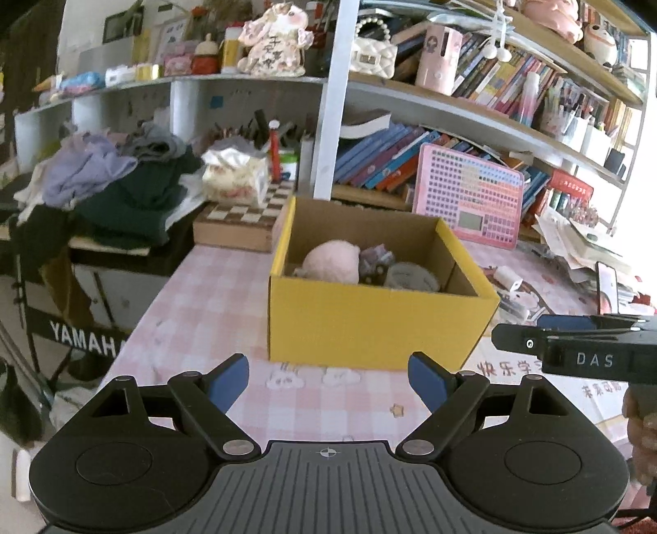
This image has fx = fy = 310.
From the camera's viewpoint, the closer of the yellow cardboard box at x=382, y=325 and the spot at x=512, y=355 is the yellow cardboard box at x=382, y=325.
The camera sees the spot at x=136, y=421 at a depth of 0.062 meters.
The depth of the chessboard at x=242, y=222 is 0.507 meters.
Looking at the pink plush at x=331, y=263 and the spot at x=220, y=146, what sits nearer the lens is the pink plush at x=331, y=263.
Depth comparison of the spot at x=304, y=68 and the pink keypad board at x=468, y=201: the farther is the pink keypad board at x=468, y=201.
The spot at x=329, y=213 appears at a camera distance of 0.456 meters.
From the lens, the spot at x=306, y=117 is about 0.834 meters away.
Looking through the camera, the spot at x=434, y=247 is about 0.473 meters away.
